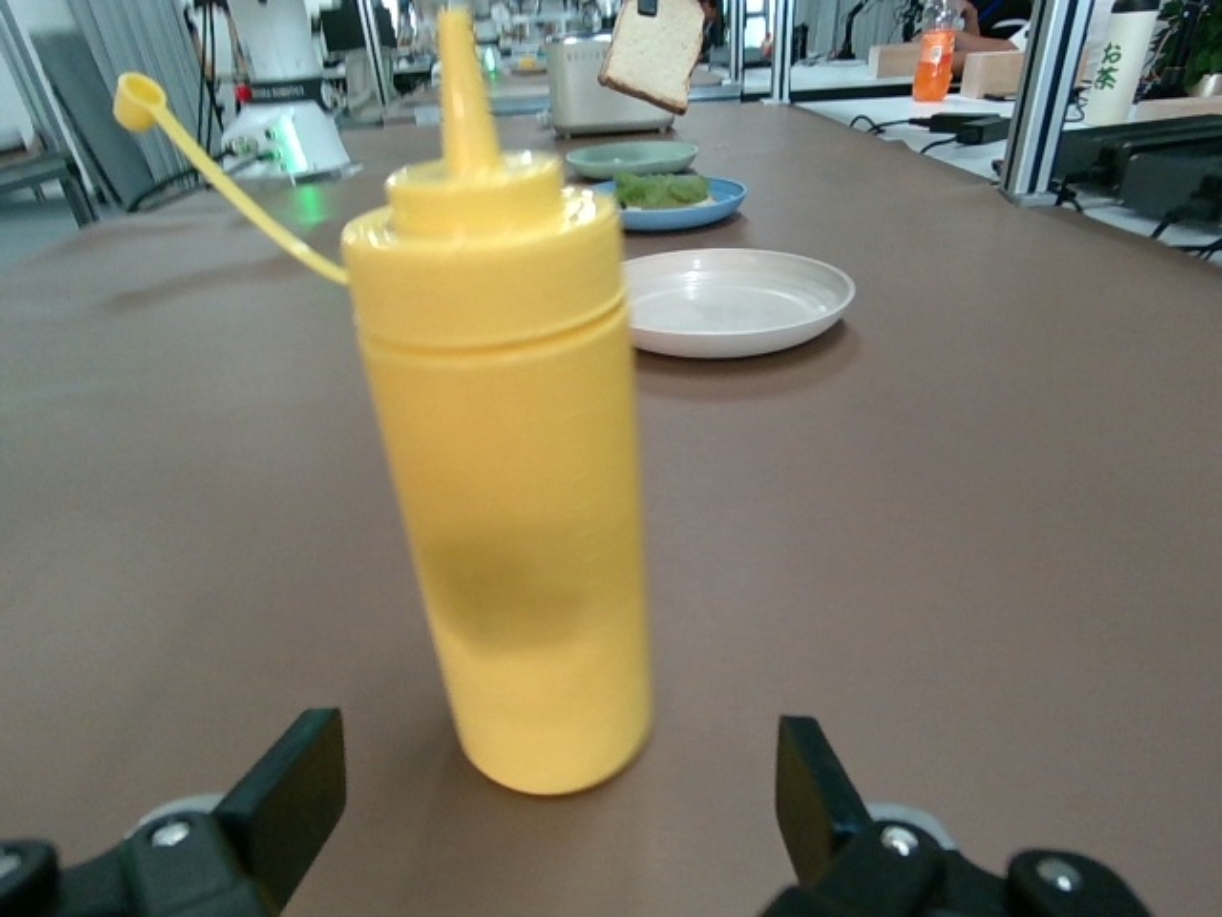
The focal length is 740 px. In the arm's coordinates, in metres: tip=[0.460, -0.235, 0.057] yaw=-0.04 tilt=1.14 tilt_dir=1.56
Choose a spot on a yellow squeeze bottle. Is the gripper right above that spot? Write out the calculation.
Yellow squeeze bottle: at (485, 281)
Going straight down, the gripper lands at: (592, 883)
Error right in the image ≈ -0.006 m
Error up in the image ≈ 0.027 m
Image right, in the arm's axes = (cos(yaw), sin(yaw)) = (cos(-0.04), sin(-0.04)) = (0.999, -0.040)
Image up, in the arm's axes = (-sin(yaw), cos(yaw)) = (0.040, 0.999)
Move = error right × image right + error up × image up = -0.006 × (0.999, -0.040) + 0.027 × (0.040, 0.999) = (-0.005, 0.027) m
Goal = tip + move = (0.460, -0.235) + (-0.005, 0.027) = (0.455, -0.208) m
Distance to move = √((-0.005)² + 0.027²) = 0.027 m
Lined up (within 0.02 m)? 0.027 ≥ 0.02, so no
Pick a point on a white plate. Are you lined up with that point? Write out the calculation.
White plate: at (707, 304)
Going straight down, the gripper lands at: (592, 883)
Error right in the image ≈ 0.083 m
Error up in the image ≈ 0.431 m
Image right, in the arm's axes = (cos(yaw), sin(yaw)) = (cos(-0.04), sin(-0.04)) = (0.999, -0.040)
Image up, in the arm's axes = (-sin(yaw), cos(yaw)) = (0.040, 0.999)
Move = error right × image right + error up × image up = 0.083 × (0.999, -0.040) + 0.431 × (0.040, 0.999) = (0.100, 0.427) m
Goal = tip + move = (0.460, -0.235) + (0.100, 0.427) = (0.560, 0.192) m
Distance to move = √(0.100² + 0.427²) = 0.439 m
Lined up (within 0.02 m)? 0.439 ≥ 0.02, so no
